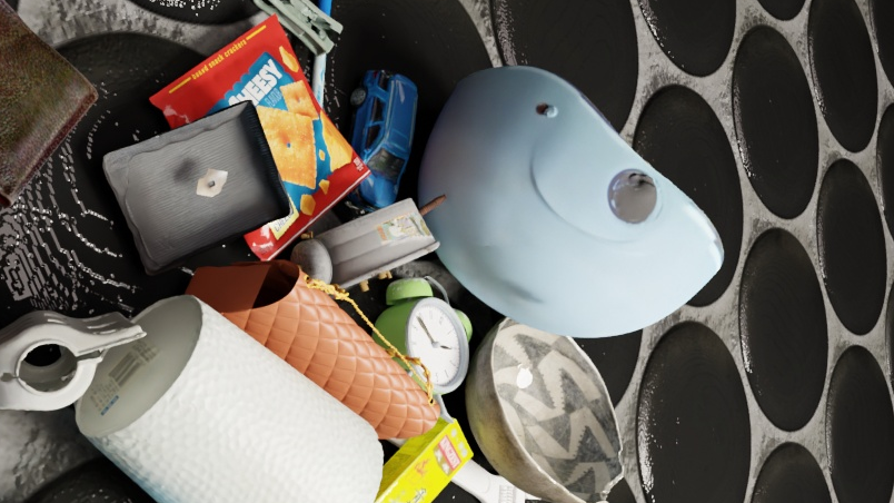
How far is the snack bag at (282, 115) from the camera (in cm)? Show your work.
Endpoints: (209, 56), (316, 219)
Real size ≈ 14.5 cm
Size in pixels = √((316 - 209)² + (219 - 56)²) = 195 px
Focal length ≈ 1020 px
Depth = focal length · real size / size in pixels = 1020 · 14.5 / 195 = 75.8 cm
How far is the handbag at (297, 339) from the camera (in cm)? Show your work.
Endpoints: (205, 267), (425, 433)
Real size ≈ 19.4 cm
Size in pixels = √((425 - 205)² + (433 - 267)²) = 276 px
Depth = focal length · real size / size in pixels = 1020 · 19.4 / 276 = 71.7 cm
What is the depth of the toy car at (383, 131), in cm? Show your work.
Endpoints: (382, 69), (380, 208)
Real size ≈ 11.4 cm
Size in pixels = √((382 - 380)² + (208 - 69)²) = 139 px
Depth = focal length · real size / size in pixels = 1020 · 11.4 / 139 = 83.7 cm
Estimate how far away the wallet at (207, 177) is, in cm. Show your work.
Endpoints: (124, 216), (274, 160)
Real size ≈ 11.0 cm
Size in pixels = √((274 - 124)² + (216 - 160)²) = 160 px
Depth = focal length · real size / size in pixels = 1020 · 11.0 / 160 = 70.1 cm
